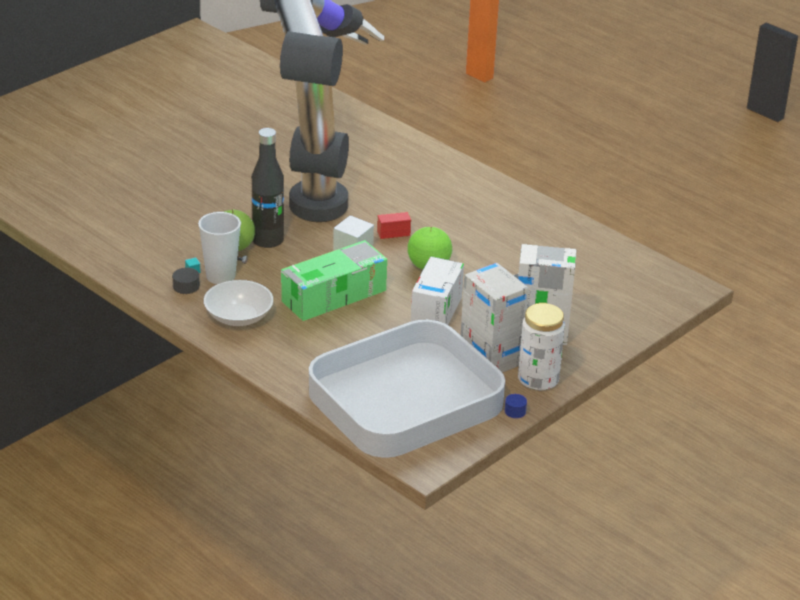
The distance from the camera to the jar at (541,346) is 3.13 m.
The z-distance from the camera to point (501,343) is 3.18 m.
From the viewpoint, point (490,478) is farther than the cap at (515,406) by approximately 1.28 m.
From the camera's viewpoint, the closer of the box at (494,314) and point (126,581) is the box at (494,314).
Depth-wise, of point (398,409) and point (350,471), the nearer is point (398,409).
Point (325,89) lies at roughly 3.40 m from the camera.
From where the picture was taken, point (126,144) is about 3.80 m away.
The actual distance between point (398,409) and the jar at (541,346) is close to 0.26 m.
